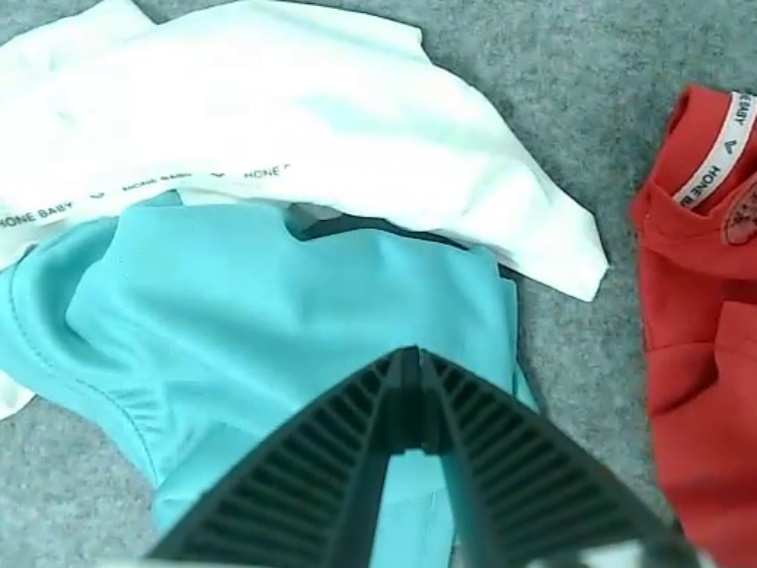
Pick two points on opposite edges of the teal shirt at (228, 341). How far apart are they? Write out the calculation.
Actual span: about 17.3 cm
Edge pixels: (51, 400), (491, 256)
Span in the image = sqrt((491 - 51)^2 + (400 - 256)^2) = 463 px
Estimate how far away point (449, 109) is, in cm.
25.0
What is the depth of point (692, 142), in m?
0.25
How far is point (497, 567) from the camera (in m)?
0.08
